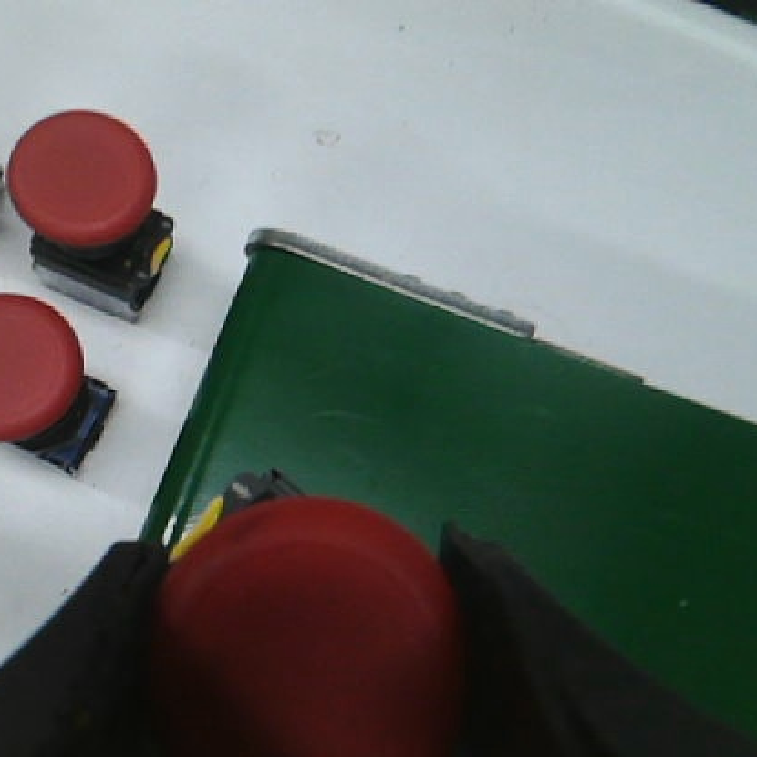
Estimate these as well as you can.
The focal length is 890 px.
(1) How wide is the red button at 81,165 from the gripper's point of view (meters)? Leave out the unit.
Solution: 0.037
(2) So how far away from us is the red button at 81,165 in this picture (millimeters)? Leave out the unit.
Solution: 233
